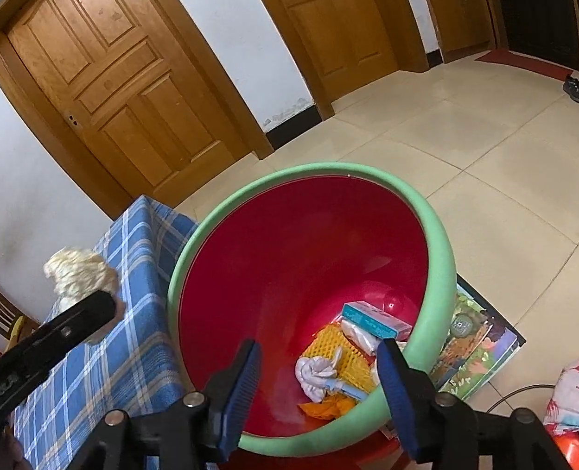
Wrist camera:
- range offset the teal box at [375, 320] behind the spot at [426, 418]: 11.1 inches
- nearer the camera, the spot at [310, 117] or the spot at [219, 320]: The spot at [219, 320]
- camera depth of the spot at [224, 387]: 3.1 inches
